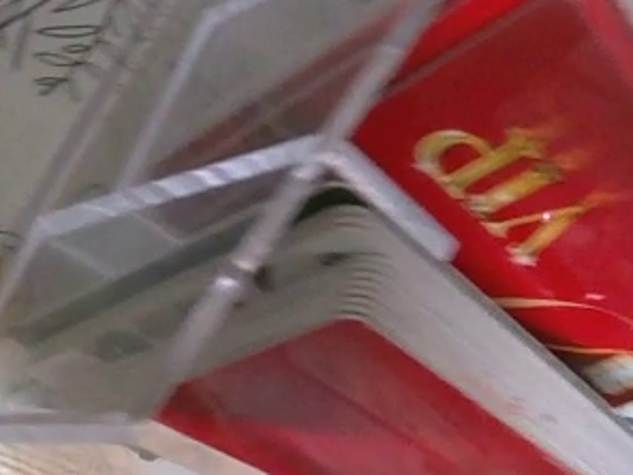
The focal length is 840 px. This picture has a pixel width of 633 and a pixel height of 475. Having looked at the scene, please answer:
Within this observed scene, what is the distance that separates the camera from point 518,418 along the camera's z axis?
0.113 metres

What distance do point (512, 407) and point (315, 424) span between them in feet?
0.090

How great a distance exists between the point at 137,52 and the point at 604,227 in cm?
7.0

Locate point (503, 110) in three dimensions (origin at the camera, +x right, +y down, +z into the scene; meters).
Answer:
(0.021, -0.015, 0.096)

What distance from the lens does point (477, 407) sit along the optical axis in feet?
0.359

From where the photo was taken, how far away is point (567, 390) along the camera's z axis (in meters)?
0.115

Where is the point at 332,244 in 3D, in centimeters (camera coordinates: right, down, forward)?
(0.2, 0.1, 8.8)

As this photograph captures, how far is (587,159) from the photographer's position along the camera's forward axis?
10.2cm

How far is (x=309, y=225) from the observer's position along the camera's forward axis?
87 millimetres

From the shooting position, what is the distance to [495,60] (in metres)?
0.091

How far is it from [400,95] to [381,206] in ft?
0.046

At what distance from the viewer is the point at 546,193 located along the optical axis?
0.345 feet

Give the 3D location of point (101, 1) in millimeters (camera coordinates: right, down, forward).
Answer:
(-31, -34, 117)

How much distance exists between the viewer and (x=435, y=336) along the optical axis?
3.92 inches

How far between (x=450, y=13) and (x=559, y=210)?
3.3 cm

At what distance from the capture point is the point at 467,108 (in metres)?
0.095
